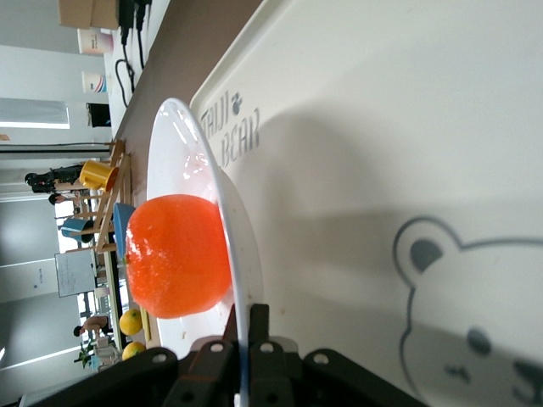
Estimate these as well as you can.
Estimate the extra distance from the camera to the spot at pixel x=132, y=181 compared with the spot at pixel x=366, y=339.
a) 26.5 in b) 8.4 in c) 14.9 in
a)
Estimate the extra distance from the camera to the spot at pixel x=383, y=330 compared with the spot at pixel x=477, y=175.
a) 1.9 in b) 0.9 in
a)
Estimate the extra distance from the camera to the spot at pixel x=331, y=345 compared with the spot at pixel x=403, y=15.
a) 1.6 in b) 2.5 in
b)
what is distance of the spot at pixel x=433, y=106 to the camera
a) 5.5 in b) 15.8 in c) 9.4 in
a)
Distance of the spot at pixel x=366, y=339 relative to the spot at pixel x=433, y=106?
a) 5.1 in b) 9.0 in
a)
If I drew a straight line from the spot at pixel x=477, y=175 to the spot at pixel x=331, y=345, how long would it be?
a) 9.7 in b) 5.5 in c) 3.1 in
b)
